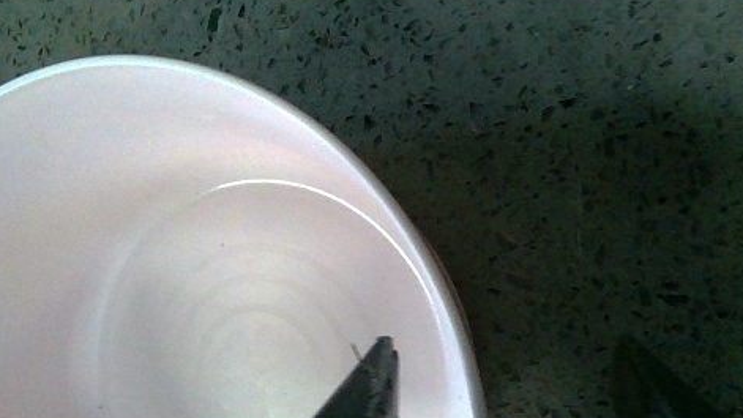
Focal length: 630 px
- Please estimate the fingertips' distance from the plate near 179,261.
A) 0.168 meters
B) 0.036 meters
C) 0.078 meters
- C
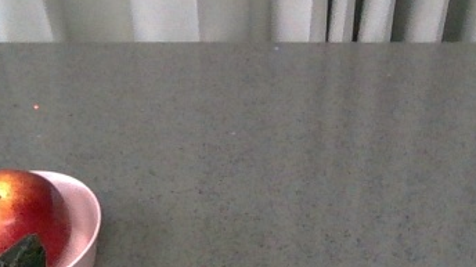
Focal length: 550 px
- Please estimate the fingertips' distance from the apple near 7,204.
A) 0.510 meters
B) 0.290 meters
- B
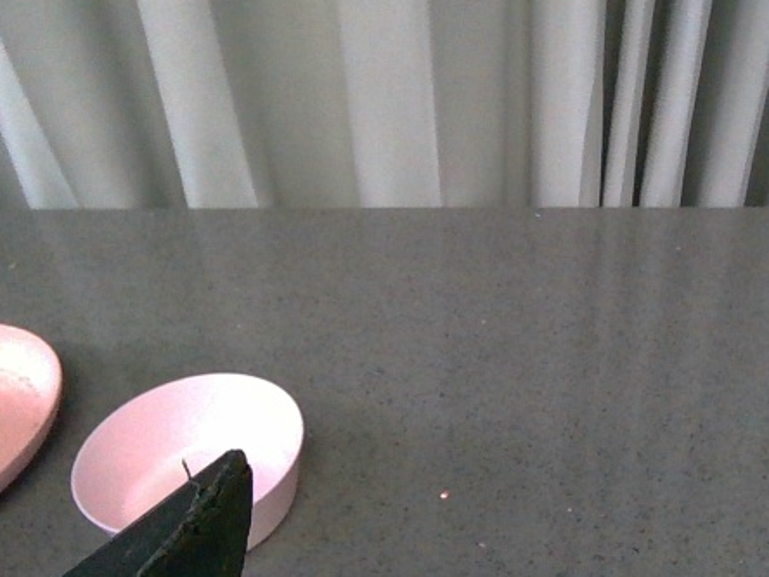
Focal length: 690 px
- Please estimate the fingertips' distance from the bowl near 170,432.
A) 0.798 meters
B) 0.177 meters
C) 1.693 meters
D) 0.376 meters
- D
